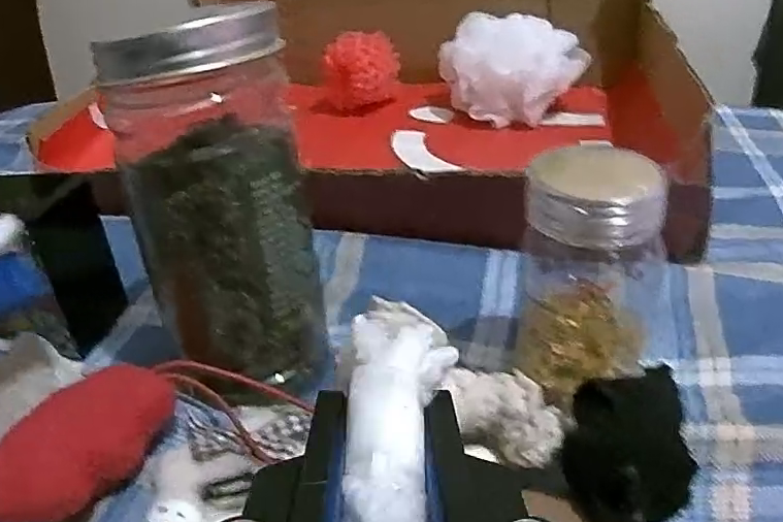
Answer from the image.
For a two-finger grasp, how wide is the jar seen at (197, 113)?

The jar seen at (197, 113) is approximately 2.1 inches in width.

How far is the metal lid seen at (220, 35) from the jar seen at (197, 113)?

The vector from the metal lid seen at (220, 35) to the jar seen at (197, 113) has a length of 0.9 inches.

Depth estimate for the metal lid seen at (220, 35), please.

Measured from the camera, the metal lid seen at (220, 35) is 6.2 inches away.

